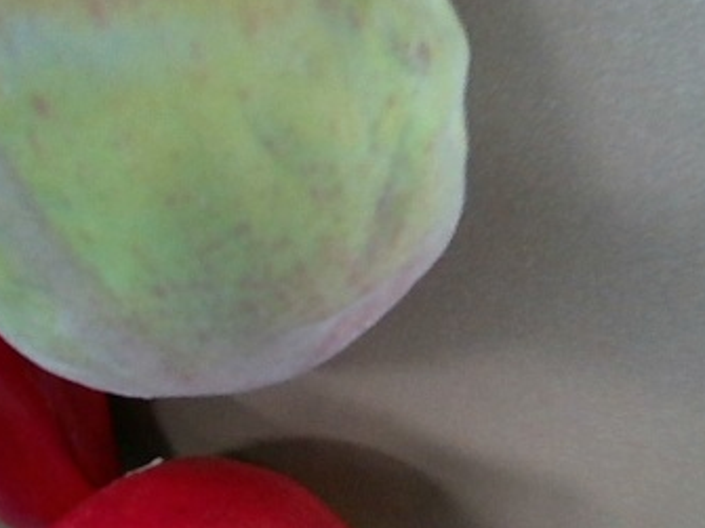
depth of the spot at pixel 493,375 Estimated at 15.5 cm.
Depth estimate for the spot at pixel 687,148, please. Approximately 13.9 cm.
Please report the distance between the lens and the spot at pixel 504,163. The camera is 14.5 cm from the spot at pixel 504,163.
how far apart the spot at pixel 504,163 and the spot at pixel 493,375 Straight line: 4.0 cm.
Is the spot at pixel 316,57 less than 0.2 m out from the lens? Yes
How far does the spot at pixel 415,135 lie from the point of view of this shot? It's roughly 9.3 cm from the lens.
